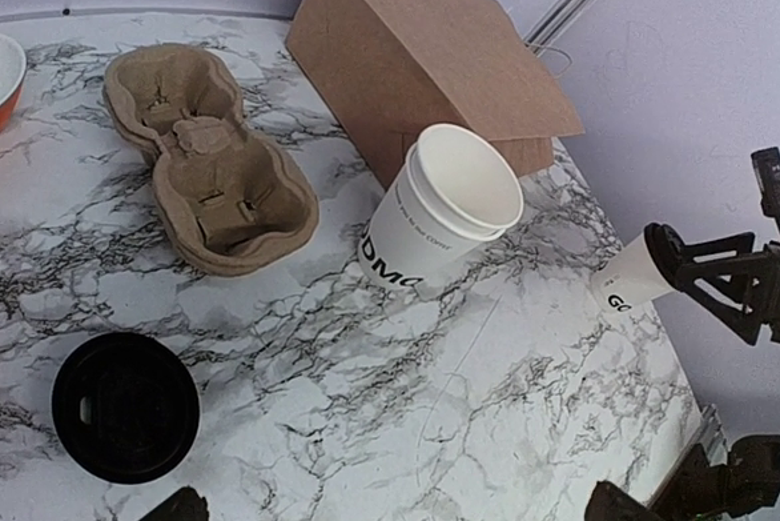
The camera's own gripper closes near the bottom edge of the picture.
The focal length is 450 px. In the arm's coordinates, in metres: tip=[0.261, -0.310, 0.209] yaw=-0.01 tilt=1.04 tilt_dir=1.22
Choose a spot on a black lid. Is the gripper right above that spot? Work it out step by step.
Black lid: at (124, 393)
Going straight down, the gripper lands at: (237, 509)
Offset right in the image: about -0.081 m
Offset up in the image: about 0.060 m
Image right, in the arm's axes = (cos(yaw), sin(yaw)) = (cos(-0.01), sin(-0.01)) = (1.000, -0.010)
Image up, in the arm's axes = (-sin(yaw), cos(yaw)) = (0.010, 1.000)
Move = offset right * image right + offset up * image up = -0.081 * (1.000, -0.010) + 0.060 * (0.010, 1.000) = (-0.080, 0.061) m
New position = tip + move = (0.261, -0.310) + (-0.080, 0.061) = (0.181, -0.249) m
Length of the move = sqrt((-0.080)^2 + 0.061^2) = 0.101 m
Lined up (within 0.02 m)? 0.101 >= 0.02, so no
